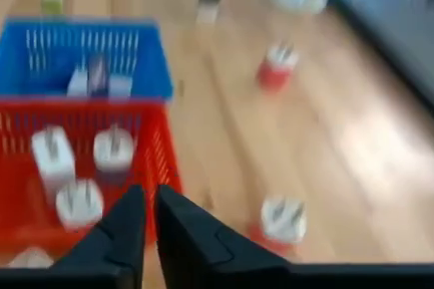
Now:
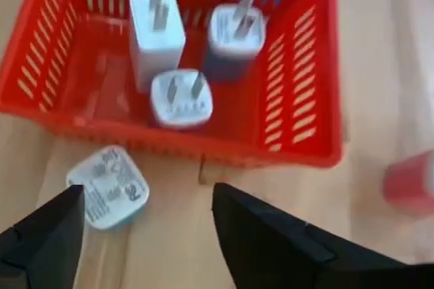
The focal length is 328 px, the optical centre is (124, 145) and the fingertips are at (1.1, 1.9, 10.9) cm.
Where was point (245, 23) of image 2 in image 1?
[114, 144]
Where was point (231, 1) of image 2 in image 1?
[106, 130]
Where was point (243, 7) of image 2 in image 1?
[112, 133]
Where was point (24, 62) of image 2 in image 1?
out of view
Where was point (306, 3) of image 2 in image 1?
[154, 125]
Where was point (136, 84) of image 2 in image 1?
[47, 200]
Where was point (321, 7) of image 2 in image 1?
[161, 126]
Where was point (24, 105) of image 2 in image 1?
out of view
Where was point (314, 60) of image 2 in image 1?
[164, 161]
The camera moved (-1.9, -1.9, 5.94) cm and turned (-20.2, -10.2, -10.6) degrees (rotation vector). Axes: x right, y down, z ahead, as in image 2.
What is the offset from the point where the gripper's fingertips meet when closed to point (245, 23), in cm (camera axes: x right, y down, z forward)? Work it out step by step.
Same point in image 1: (114, 144)
Lens distortion: small
Without the rotation = (114, 144) rotated by (20.2, 10.2, 10.6) degrees = (186, 27)
Shift in x = 186 - 245 = -59 px
Pixels from centre = 186 - 124 = 62 px
Depth = (focal length × move right - pixels from centre × move ahead) / shift = (328 × (-1.9) - 62 × 5.94) / (-59) = (-623.2 - 368.28) / (-59) = -991.48 / (-59) = 16.8 cm
Right of the camera = (x - centre x) × depth / focal length = (245 - 124) × 16.8 / 328 = 6.2 cm
Down from the camera = (y - centre y) × depth / focal length = (23 - 145) × 16.8 / 328 = -6.2 cm
From the fingertips = (right, down, depth) - fingertips = (6.2, -6.2, 16.8) - (1.1, 1.9, 10.9) = (5.1, -8.1, 5.9) cm
Between the fingers? no
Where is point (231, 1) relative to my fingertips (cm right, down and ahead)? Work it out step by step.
Same point in image 1: (106, 130)
Lens distortion: small
Without the rotation = (106, 130) rotated by (20.2, 10.2, 10.6) degrees = (181, 9)
Shift in x = 181 - 231 = -50 px
Pixels from centre = 181 - 124 = 57 px
Depth = (focal length × move right - pixels from centre × move ahead) / shift = (328 × (-1.9) - 57 × 5.94) / (-50) = (-623.2 - 338.58) / (-50) = -961.78 / (-50) = 19.2 cm
Right of the camera = (x - centre x) × depth / focal length = (231 - 124) × 19.2 / 328 = 6.3 cm
Down from the camera = (y - centre y) × depth / focal length = (1 - 145) × 19.2 / 328 = -8.4 cm
From the fingertips = (right, down, depth) - fingertips = (6.3, -8.4, 19.2) - (1.1, 1.9, 10.9) = (5.2, -10.3, 8.3) cm
Between the fingers? no
